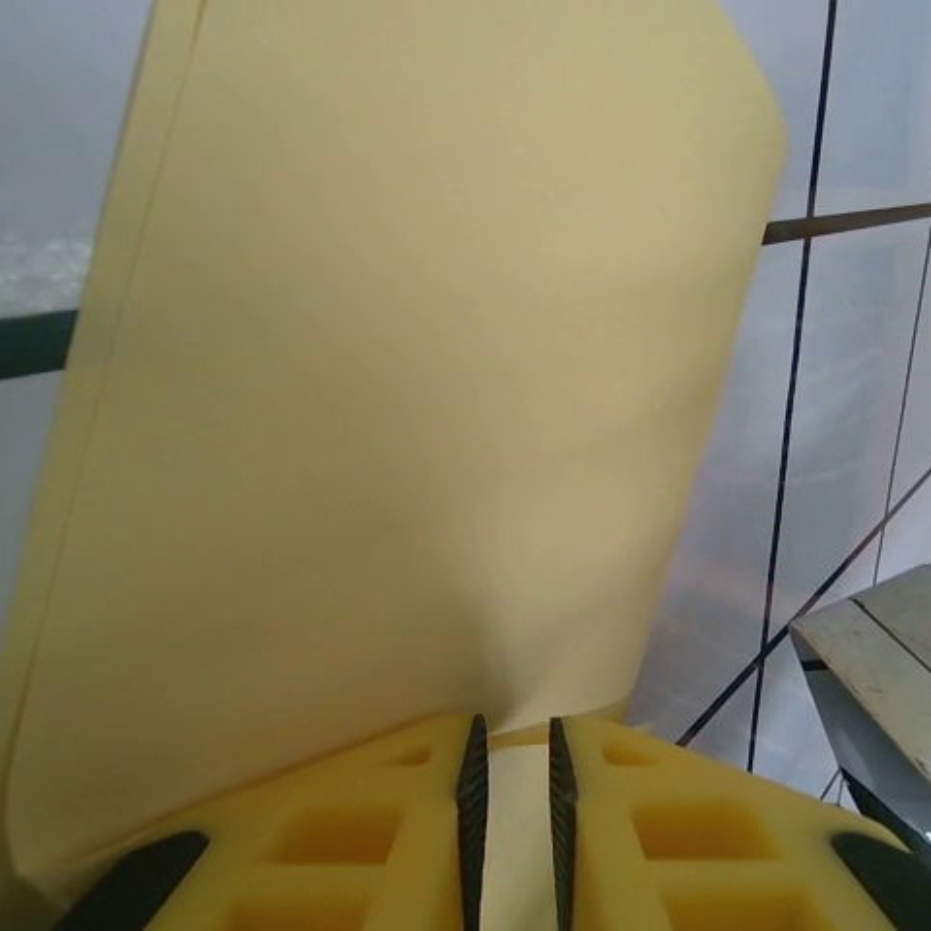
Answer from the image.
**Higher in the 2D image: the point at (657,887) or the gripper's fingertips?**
In the 2D image, the gripper's fingertips appear higher than the point at (657,887).

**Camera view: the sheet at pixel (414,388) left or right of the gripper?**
Left, that's it.

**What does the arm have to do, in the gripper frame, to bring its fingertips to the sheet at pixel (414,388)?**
Move 1.1 cm to the left, 4.4 cm up and 0.6 cm forward.

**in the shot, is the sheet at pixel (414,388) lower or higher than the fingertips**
In the shot, the sheet at pixel (414,388) appears higher than the fingertips.

